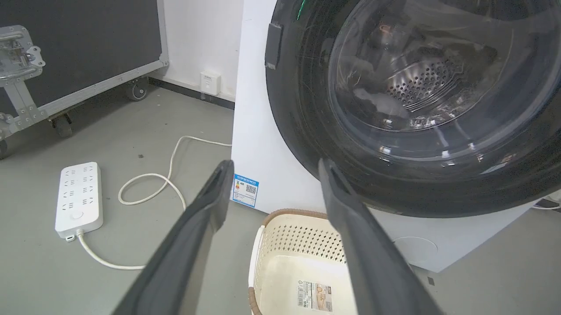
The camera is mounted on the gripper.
[request] Locate a door and estimate the distance from the camera (centimeters).
[reply] [302, 131], 39.2 cm
[request] What's the length of the vector from pixel [390, 85] to pixel [164, 94]?
[reply] around 112.2 cm
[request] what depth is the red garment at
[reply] no red garment visible
[request] Compute the norm of the vector from pixel [283, 283] to pixel [272, 176].
[reply] around 25.1 cm
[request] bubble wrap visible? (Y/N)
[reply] N
[request] What's the 3D distance pixel [217, 93] to the black wheeled case near [65, 52]?
[reply] around 57.9 cm
